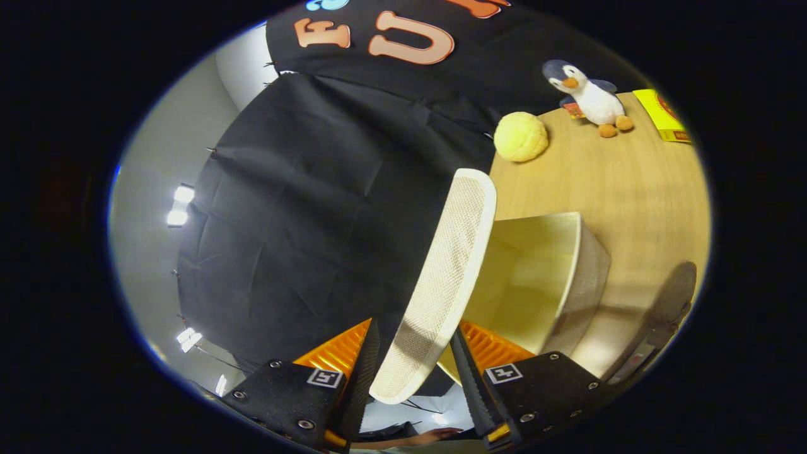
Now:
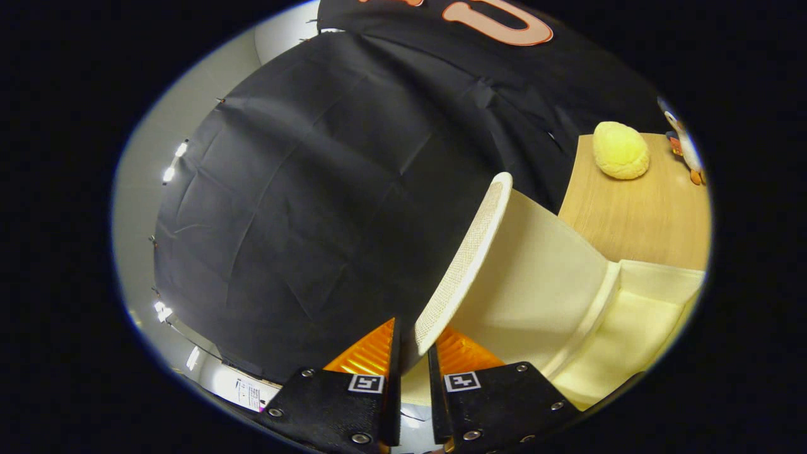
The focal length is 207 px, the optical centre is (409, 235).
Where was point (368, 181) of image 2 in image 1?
[342, 205]
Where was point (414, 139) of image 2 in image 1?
[371, 166]
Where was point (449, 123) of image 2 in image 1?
[398, 147]
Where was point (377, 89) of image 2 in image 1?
[335, 130]
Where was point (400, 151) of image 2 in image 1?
[361, 178]
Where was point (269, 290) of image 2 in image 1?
[283, 297]
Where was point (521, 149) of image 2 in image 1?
[463, 154]
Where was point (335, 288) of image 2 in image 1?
[333, 289]
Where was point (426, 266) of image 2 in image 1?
[401, 263]
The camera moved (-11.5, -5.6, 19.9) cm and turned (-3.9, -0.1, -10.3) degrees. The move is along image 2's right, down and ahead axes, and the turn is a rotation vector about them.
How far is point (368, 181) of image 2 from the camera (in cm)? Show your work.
Same point in image 1: (342, 205)
Lens distortion: too large to triangulate
Depth by eye ~ 62.2 cm
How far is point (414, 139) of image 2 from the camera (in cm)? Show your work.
Same point in image 1: (371, 166)
Lens distortion: too large to triangulate
Depth by eye ~ 64.5 cm
